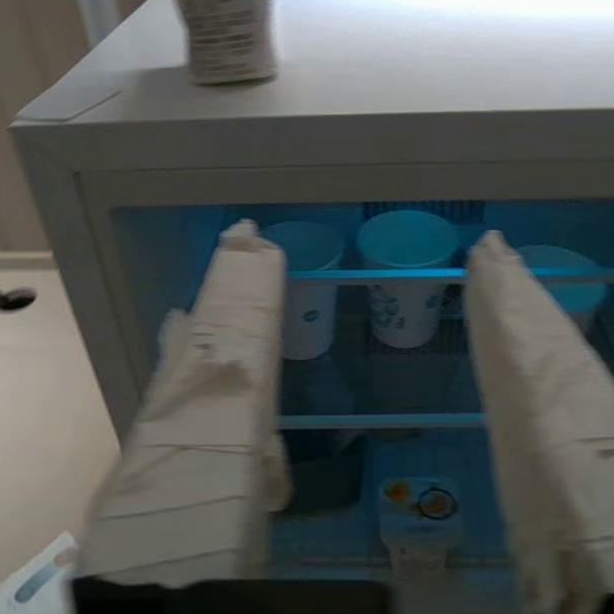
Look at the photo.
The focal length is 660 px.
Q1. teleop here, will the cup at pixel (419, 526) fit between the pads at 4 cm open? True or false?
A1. False.

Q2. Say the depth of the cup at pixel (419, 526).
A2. About 50.1 cm.

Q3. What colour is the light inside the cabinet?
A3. The light inside the cabinet looks blue.

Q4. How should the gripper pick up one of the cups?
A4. Grip it gently around the sides and keep it upright, so it isn't crushed and anything inside doesn't spill.

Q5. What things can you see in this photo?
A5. There is an open fridge-like cabinet with cups and a small clear container inside, a bottle-like item on top, and two cloth- or tape-wrapped gripper fingers in front.

